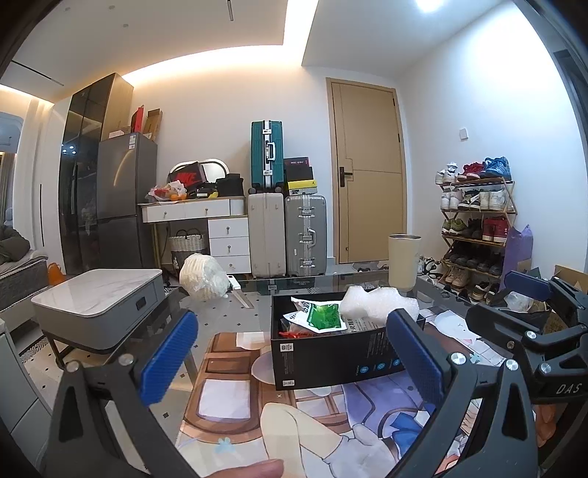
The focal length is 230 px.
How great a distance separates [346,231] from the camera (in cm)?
240.9

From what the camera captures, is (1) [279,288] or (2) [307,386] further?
(1) [279,288]

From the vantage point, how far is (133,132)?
1490 millimetres

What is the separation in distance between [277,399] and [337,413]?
66 mm

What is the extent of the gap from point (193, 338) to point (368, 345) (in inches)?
7.29

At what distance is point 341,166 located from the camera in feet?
7.472

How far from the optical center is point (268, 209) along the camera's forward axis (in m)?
1.801

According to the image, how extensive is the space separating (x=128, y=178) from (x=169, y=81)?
138.3 centimetres

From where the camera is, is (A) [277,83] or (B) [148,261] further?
(A) [277,83]

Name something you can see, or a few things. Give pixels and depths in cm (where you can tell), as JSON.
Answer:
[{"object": "cream tumbler", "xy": [403, 261], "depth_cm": 47.2}, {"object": "printed mat", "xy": [235, 408], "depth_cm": 18.4}, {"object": "black box", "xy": [331, 359], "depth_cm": 21.2}, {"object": "white crumpled bag", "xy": [204, 276], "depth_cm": 46.0}, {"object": "grey side table", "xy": [99, 302]}, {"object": "shoe rack", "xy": [478, 228], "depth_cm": 123.7}]

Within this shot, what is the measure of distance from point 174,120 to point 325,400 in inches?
106.39

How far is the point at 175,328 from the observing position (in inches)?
3.30

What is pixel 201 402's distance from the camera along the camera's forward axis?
0.186 metres

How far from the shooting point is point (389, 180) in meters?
2.365

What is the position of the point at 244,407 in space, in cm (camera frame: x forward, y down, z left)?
(18.7, 17.0, 5.0)

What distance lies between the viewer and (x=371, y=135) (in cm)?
225.0

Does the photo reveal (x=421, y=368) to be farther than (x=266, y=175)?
No

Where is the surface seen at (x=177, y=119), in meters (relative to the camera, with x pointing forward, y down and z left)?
(1.982, -1.373, 1.262)
